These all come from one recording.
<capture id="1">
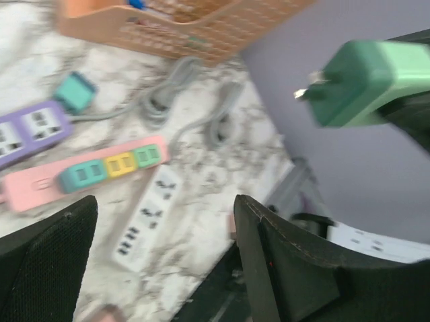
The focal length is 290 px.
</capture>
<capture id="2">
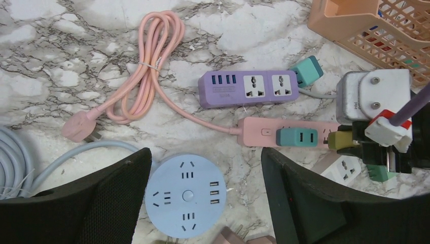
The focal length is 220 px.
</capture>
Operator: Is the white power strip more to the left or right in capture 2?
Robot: right
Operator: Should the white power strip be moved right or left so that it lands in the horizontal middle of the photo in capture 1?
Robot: right
